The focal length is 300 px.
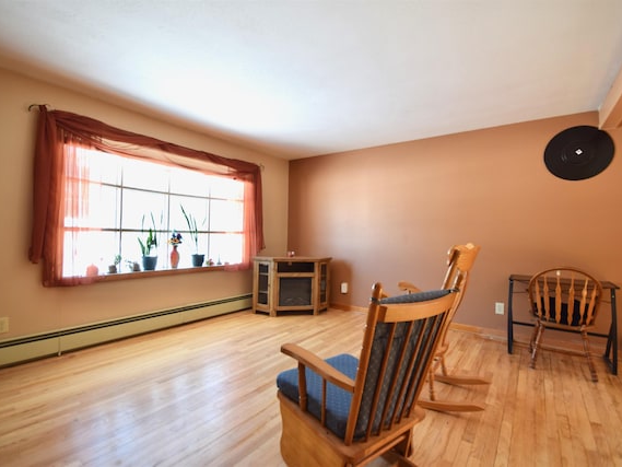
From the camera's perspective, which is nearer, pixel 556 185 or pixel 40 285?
pixel 40 285

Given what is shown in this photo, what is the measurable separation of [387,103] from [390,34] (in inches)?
38.8

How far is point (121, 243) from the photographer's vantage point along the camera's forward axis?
10.1ft

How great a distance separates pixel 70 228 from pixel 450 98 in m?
3.49

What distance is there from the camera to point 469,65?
7.06ft

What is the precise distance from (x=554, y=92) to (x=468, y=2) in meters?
1.55

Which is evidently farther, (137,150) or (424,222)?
(424,222)

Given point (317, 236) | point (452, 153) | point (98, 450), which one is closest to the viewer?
point (98, 450)

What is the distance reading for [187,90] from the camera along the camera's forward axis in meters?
2.58

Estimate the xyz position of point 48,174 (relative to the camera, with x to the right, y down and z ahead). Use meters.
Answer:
(-2.13, -0.48, 2.45)

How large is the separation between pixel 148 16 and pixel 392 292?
3.57m

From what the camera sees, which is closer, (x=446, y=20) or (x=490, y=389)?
(x=446, y=20)

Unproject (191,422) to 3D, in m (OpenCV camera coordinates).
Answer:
(-0.67, 1.06, 1.69)

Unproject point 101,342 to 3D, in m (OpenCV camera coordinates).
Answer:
(-1.97, 1.03, 2.83)

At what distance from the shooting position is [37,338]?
2.46 meters

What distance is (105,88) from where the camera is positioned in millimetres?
2558

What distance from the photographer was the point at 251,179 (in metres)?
4.24

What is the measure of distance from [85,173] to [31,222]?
1.87 ft

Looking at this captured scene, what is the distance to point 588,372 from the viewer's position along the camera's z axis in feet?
8.04

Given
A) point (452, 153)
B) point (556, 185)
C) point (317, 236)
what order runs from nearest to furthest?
point (556, 185)
point (452, 153)
point (317, 236)

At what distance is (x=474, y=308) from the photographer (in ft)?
11.2

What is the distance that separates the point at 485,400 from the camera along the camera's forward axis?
6.51ft

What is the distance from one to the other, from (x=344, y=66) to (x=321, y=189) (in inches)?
99.4
